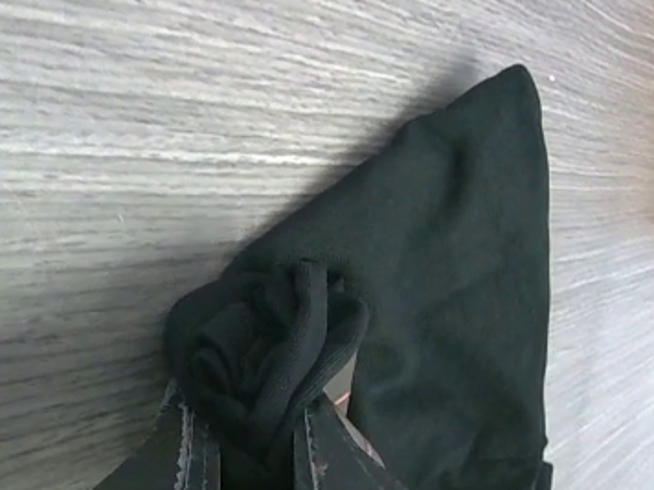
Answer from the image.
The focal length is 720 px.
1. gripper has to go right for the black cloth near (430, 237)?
Yes.
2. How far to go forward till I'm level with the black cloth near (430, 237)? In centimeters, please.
6.7 centimeters.
